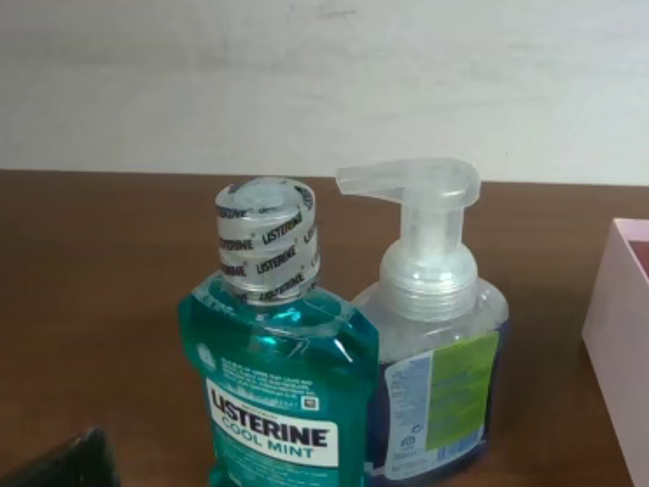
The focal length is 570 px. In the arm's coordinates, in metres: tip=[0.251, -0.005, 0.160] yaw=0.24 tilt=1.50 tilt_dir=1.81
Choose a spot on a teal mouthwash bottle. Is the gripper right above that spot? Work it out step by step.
Teal mouthwash bottle: pixel (280, 342)
Where the gripper would land: below the image
Offset right in the image ≈ -0.036 m
Offset up in the image ≈ 0.081 m
Image right, in the arm's axes = (cos(yaw), sin(yaw)) = (cos(0.24), sin(0.24)) = (0.971, 0.238)
Image up, in the arm's axes = (-sin(yaw), cos(yaw)) = (-0.238, 0.971)
Move = offset right × image right + offset up × image up = -0.036 × (0.971, 0.238) + 0.081 × (-0.238, 0.971) = (-0.054, 0.070) m
New position = tip + move = (0.251, -0.005) + (-0.054, 0.070) = (0.197, 0.065) m
Distance to move = √((-0.054)² + 0.070²) = 0.088 m
Lined up (within 0.02 m)? 0.088 ≥ 0.02, so no
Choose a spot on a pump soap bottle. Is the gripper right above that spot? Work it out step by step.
Pump soap bottle: pixel (436, 309)
Where the gripper would land: below the image
Offset right in the image ≈ 0.019 m
Offset up in the image ≈ 0.123 m
Image right, in the arm's axes = (cos(yaw), sin(yaw)) = (cos(0.24), sin(0.24)) = (0.971, 0.238)
Image up, in the arm's axes = (-sin(yaw), cos(yaw)) = (-0.238, 0.971)
Move = offset right × image right + offset up × image up = 0.019 × (0.971, 0.238) + 0.123 × (-0.238, 0.971) = (-0.011, 0.124) m
New position = tip + move = (0.251, -0.005) + (-0.011, 0.124) = (0.240, 0.119) m
Distance to move = √((-0.011)² + 0.124²) = 0.124 m
Lined up (within 0.02 m)? 0.124 ≥ 0.02, so no
